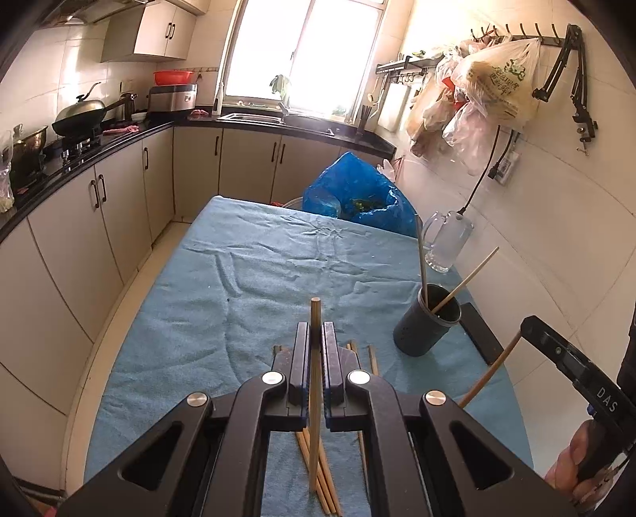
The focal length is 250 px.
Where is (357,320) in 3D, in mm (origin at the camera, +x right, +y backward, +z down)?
(72, -407, 93)

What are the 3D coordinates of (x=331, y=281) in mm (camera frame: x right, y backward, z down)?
(30, -467, 29)

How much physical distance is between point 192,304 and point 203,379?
126 mm

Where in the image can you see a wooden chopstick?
(314,318)

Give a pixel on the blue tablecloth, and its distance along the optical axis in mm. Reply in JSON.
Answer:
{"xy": [258, 278], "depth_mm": 423}

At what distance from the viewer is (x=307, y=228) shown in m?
0.59

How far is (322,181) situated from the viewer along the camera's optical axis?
806mm

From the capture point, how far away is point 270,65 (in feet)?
4.83

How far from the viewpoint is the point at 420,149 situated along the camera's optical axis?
101.2 cm

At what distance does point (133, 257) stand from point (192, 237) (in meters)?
1.02

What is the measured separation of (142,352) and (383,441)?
33.0cm

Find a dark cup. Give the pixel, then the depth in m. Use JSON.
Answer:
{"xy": [427, 322], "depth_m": 0.324}

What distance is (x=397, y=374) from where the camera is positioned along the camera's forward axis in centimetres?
33.7

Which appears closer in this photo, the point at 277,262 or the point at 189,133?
the point at 277,262

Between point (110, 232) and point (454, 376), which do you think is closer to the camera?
point (454, 376)

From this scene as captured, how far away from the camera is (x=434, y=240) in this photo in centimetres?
60.9

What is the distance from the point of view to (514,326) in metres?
0.48

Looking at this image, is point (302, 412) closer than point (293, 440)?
Yes

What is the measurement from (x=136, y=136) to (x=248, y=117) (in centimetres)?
83.5

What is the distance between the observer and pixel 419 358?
14.54 inches
